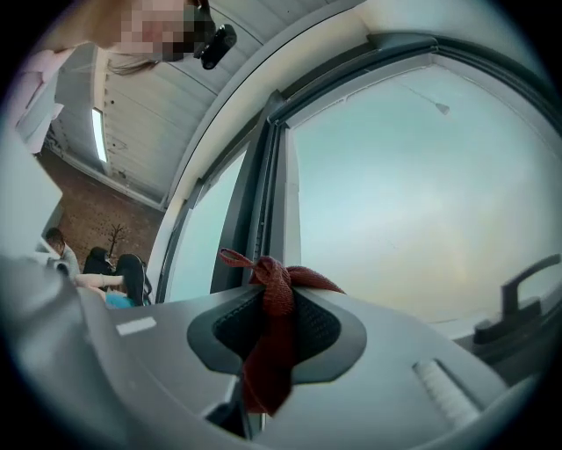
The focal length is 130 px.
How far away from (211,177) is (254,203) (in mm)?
1743

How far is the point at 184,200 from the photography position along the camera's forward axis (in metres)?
2.498

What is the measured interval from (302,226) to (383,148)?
26.3 cm

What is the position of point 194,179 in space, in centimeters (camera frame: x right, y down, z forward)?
(-143.1, -67.9, 193.3)

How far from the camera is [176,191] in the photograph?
2208 millimetres

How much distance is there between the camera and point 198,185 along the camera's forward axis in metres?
1.855

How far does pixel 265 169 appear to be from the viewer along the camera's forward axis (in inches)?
14.53

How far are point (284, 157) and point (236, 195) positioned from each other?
227mm

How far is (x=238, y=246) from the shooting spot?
0.908 feet

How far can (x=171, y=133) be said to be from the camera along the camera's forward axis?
4.508ft

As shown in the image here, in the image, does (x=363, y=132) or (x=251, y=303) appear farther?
(x=363, y=132)

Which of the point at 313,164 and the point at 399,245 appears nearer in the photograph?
the point at 399,245

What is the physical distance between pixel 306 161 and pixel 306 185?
9.5 cm

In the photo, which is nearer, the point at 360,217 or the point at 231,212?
the point at 360,217

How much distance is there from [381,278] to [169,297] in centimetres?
199.0

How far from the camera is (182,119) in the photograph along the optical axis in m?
1.244

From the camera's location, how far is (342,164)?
0.299m

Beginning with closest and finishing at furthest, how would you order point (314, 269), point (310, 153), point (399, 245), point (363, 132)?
point (399, 245) → point (314, 269) → point (363, 132) → point (310, 153)

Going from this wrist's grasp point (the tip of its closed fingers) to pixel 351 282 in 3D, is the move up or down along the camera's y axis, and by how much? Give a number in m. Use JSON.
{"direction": "down", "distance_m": 0.051}

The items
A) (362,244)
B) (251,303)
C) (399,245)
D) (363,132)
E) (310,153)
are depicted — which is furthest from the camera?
(310,153)

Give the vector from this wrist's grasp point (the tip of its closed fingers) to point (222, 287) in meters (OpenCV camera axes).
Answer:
(-0.110, 0.082, 0.132)

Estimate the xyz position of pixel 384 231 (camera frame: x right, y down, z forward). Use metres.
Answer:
(0.173, 0.018, 0.190)

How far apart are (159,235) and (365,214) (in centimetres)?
314.7

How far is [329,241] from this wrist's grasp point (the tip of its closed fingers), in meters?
0.180

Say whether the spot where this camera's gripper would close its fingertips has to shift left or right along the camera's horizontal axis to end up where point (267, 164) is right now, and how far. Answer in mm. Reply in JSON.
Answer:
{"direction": "left", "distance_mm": 33}

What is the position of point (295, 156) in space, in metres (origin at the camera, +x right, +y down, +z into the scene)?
(0.052, -0.226, 0.443)

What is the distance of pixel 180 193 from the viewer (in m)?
2.267
